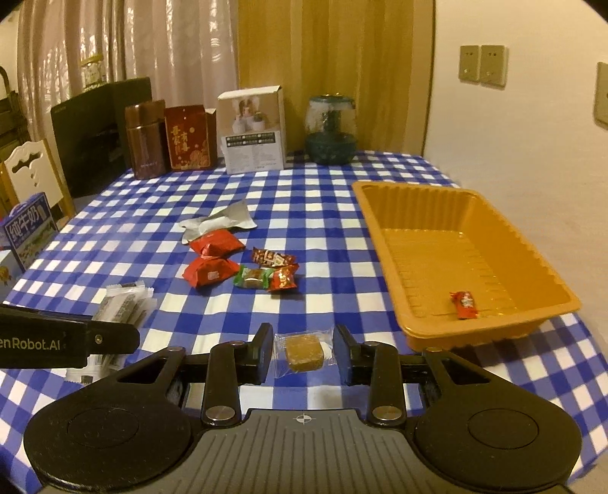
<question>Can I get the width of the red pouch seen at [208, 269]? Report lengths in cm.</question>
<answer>It's about 3.1 centimetres across.</answer>
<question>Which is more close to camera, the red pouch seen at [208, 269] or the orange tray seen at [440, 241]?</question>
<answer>The red pouch.</answer>
